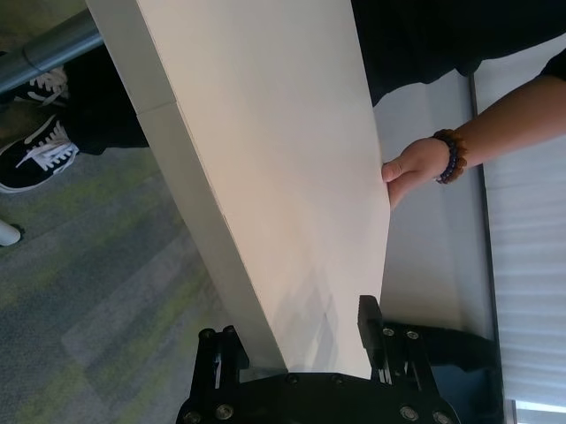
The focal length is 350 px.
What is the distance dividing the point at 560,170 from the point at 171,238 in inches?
51.28

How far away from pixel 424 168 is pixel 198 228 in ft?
1.353

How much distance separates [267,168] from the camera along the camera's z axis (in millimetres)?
137

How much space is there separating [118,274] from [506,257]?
1.347 metres

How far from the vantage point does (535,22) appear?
1.674ft

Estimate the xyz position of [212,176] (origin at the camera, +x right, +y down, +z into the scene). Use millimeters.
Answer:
(-21, -11, 104)

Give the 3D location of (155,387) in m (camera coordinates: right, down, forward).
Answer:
(-0.382, 0.519, 1.035)

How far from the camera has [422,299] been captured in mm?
1526

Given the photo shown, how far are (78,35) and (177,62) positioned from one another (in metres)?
0.275

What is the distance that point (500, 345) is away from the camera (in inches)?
57.90

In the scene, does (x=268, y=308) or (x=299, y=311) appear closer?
(x=268, y=308)

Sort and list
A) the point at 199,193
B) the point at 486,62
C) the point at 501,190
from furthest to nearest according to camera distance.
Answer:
the point at 501,190, the point at 486,62, the point at 199,193

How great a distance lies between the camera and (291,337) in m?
0.136

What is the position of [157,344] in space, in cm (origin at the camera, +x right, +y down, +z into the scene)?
(-38.5, 40.1, 106.9)

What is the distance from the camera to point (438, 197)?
4.299ft

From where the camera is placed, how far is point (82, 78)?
0.785 meters

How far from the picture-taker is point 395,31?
1.922 feet

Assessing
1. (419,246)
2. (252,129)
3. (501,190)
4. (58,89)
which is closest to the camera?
(252,129)

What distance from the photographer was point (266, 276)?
126mm

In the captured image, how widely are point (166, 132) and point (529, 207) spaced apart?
4.658 feet

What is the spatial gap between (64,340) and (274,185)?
903mm

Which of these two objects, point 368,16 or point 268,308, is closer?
point 268,308

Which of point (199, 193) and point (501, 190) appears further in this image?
point (501, 190)
